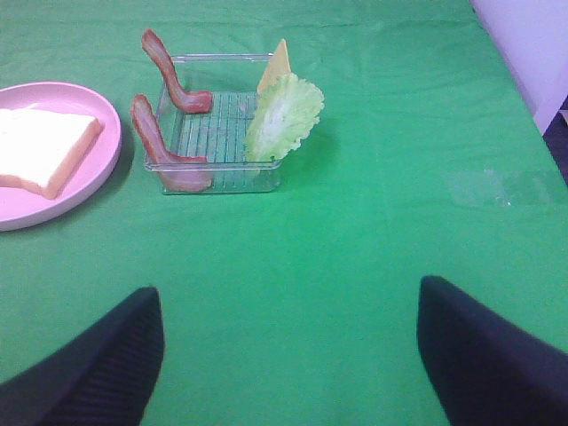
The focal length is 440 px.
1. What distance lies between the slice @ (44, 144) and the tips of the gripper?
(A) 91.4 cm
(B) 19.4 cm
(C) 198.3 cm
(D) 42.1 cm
(D)
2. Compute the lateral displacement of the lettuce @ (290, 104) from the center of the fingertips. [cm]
1.4 cm to the right
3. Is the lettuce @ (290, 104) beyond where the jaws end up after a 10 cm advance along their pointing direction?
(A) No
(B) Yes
(B)
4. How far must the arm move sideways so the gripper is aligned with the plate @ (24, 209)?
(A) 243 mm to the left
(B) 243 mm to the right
(A)
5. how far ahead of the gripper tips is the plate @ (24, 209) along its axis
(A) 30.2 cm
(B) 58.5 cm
(A)
